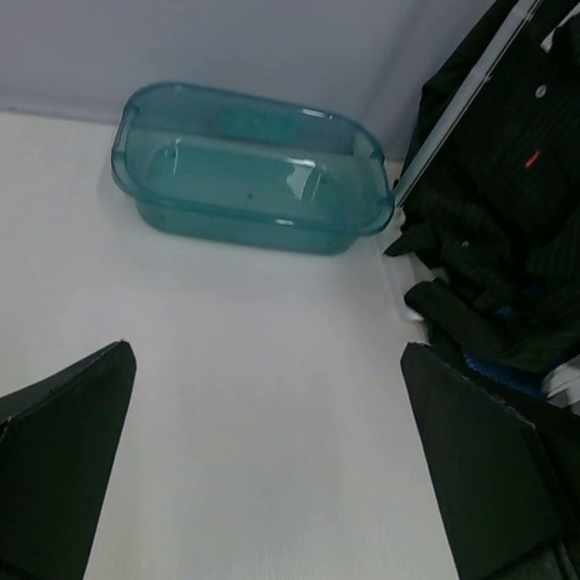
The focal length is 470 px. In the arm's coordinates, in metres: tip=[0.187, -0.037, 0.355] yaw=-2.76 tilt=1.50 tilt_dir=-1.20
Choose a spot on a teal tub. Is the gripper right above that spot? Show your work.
Teal tub: pixel (238, 224)
Going straight down, the gripper lands at: (185, 538)
Offset right in the picture ≈ 0.019 m
Offset up in the picture ≈ 0.338 m
Picture right, in the arm's axes = (cos(yaw), sin(yaw)) = (cos(-2.76), sin(-2.76)) = (-0.928, -0.372)
Picture up, in the arm's axes = (-sin(yaw), cos(yaw)) = (0.372, -0.928)
Move = offset right × picture right + offset up × picture up = 0.019 × (-0.928, -0.372) + 0.338 × (0.372, -0.928) = (0.108, -0.321) m
New position = tip + move = (0.187, -0.037) + (0.108, -0.321) = (0.295, -0.358) m
Distance to move = √(0.108² + (-0.321)²) = 0.339 m
Lined up (within 0.02 m)? 0.339 ≥ 0.02, so no
